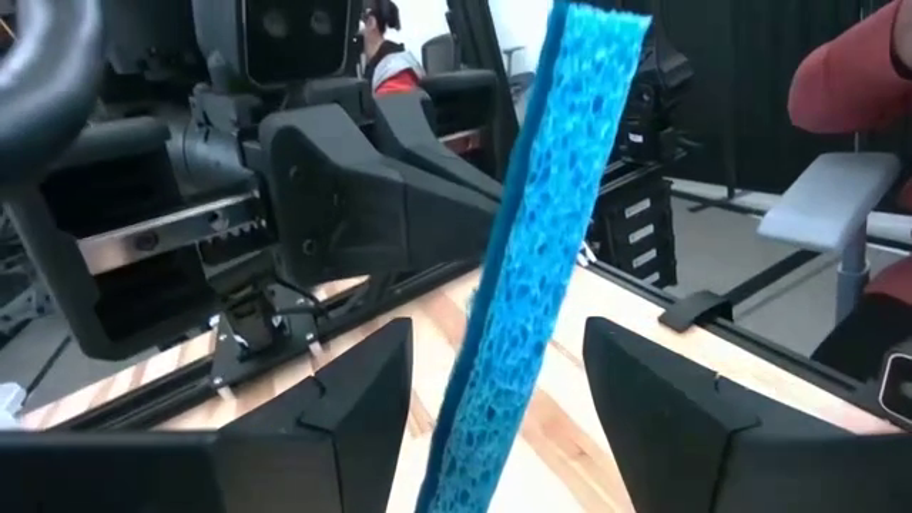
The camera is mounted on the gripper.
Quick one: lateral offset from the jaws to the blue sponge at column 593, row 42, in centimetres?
right: 1.2

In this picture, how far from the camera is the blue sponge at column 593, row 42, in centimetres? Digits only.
7.5

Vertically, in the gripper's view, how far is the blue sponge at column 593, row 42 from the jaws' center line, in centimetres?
up: 6.3

